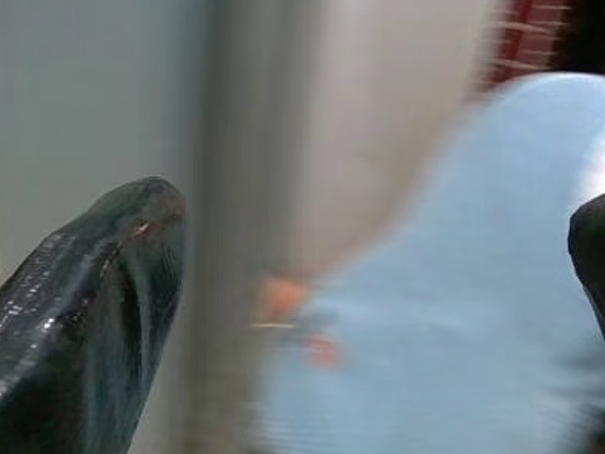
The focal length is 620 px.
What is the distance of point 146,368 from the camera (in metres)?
0.086

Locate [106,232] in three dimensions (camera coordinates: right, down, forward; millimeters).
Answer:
(-24, 1, 79)

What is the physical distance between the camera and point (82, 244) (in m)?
0.076

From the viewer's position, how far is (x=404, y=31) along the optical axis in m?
0.865

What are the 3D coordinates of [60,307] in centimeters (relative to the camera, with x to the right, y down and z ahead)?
(-2.5, 0.8, 6.6)

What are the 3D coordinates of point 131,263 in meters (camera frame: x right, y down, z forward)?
(-0.021, 0.004, 0.079)

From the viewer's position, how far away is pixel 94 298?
6.9 centimetres

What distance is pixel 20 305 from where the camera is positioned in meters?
0.066

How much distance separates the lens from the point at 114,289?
74 millimetres

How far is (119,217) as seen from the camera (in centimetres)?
8.3

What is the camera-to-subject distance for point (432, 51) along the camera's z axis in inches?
33.93

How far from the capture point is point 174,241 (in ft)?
0.321
